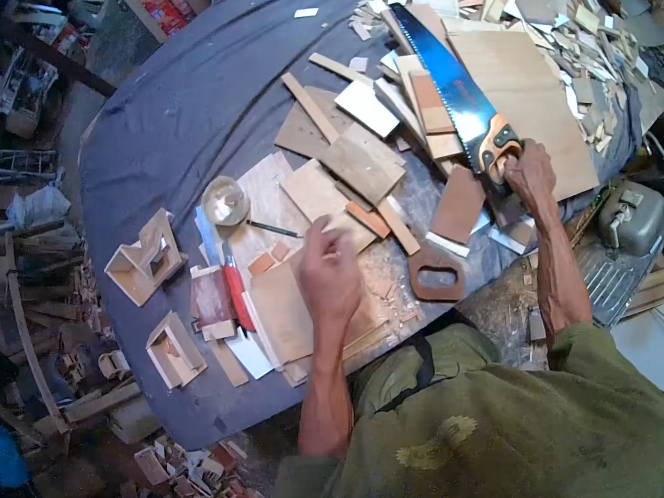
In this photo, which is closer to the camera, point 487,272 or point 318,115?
point 487,272

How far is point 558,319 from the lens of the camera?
0.296m

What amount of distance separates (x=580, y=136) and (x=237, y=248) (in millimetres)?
806

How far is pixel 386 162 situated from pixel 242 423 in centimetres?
65.5

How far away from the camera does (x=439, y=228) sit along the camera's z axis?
516 mm

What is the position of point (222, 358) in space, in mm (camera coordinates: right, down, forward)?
(-251, 241, 581)

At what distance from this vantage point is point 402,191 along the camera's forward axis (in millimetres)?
543

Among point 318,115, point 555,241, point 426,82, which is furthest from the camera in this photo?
point 318,115

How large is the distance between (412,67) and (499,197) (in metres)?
0.309

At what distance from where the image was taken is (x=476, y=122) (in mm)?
449

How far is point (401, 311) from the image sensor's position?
1.722ft

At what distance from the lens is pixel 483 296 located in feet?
4.045

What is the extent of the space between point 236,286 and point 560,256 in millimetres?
556

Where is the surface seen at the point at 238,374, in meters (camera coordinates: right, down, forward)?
(-0.212, 0.270, 0.567)

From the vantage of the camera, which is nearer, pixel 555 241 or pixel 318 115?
pixel 555 241

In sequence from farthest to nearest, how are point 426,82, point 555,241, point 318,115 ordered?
1. point 318,115
2. point 426,82
3. point 555,241

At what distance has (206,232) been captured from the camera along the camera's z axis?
572 mm

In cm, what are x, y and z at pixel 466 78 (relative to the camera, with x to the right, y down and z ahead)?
(25.2, -34.0, 45.3)

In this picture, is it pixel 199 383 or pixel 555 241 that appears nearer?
pixel 555 241

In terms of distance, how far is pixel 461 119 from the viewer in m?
0.455

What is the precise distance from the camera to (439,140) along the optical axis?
0.464m

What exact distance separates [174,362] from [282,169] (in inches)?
20.86

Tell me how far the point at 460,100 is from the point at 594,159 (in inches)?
15.94
